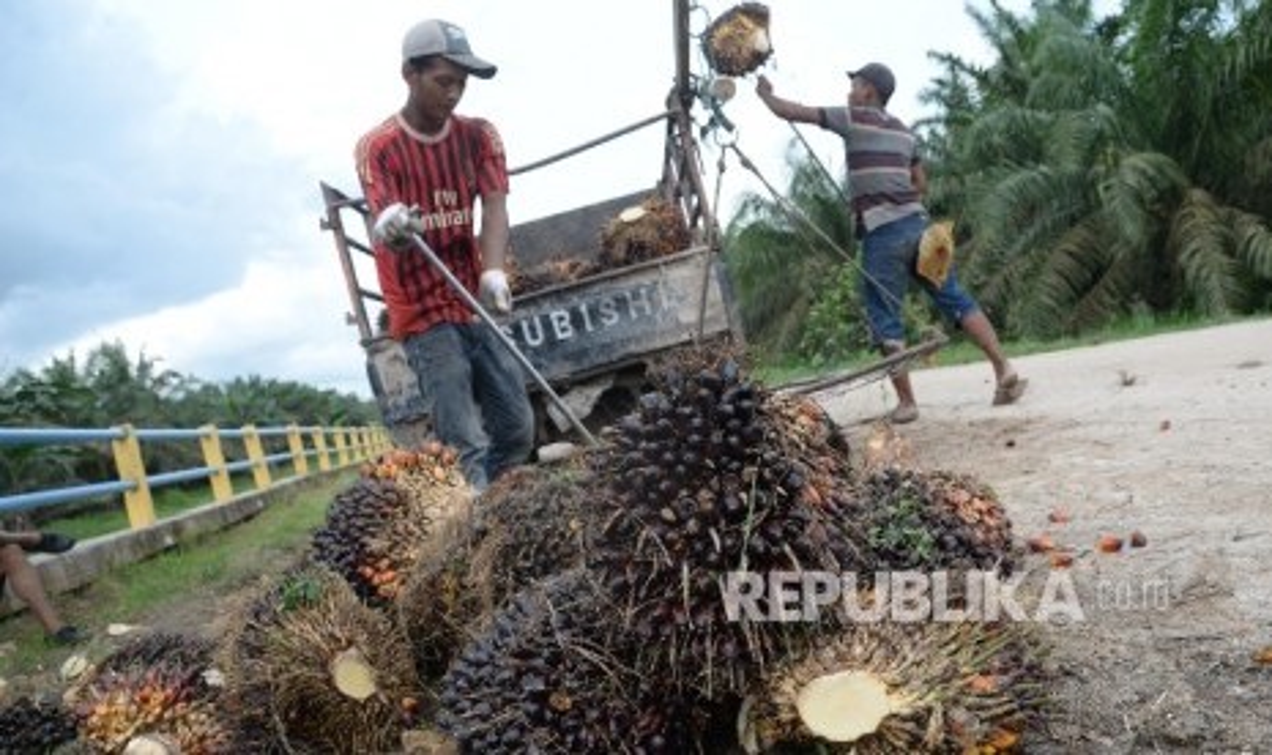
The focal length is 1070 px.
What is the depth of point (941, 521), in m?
2.520
